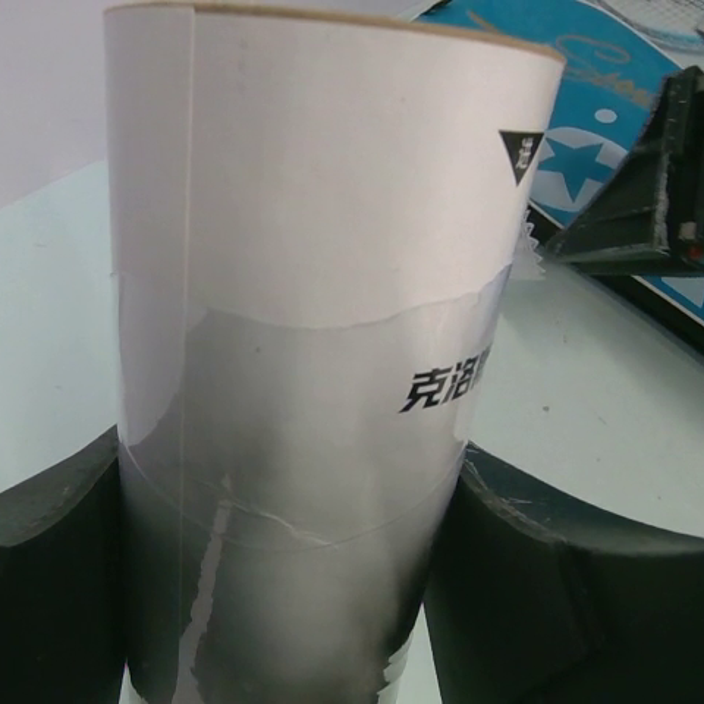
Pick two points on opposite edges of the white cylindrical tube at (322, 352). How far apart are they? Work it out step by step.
Physical size ~ 5.6 cm
Edge pixels: (119, 352), (487, 352)
Apparent size = 487 - 119 = 368 px
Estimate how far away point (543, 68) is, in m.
0.069
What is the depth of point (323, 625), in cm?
9.4
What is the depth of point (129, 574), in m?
0.112
